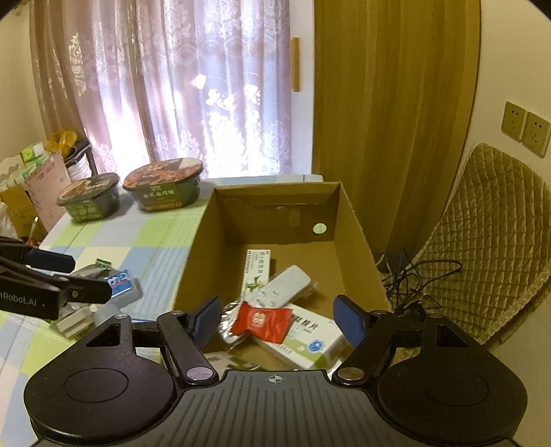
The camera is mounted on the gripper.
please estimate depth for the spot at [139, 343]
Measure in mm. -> 78
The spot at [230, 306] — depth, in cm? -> 34.1
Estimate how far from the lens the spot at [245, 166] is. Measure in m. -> 1.526
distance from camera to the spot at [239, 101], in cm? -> 125.9
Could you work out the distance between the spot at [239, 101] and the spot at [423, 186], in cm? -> 104.1
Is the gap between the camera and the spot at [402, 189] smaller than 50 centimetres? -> No.
